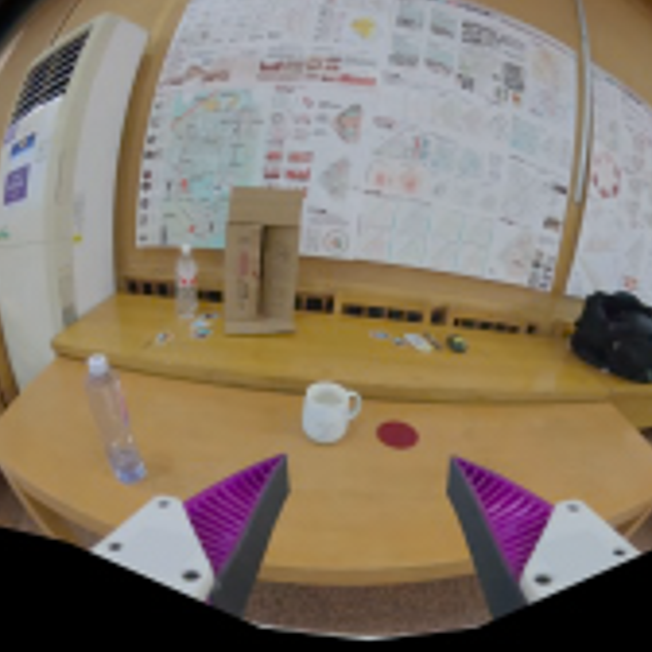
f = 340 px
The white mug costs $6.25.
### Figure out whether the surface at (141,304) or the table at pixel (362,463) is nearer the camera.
the table at pixel (362,463)

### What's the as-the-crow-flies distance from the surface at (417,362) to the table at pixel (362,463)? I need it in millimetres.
387 mm

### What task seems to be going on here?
The gripper seems to be about to pick up the white mug, perhaps to place it on the red coaster.

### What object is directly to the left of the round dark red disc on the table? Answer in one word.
Mug

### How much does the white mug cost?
The white mug costs $6.25.

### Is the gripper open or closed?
It is open

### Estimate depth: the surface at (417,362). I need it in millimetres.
904 mm

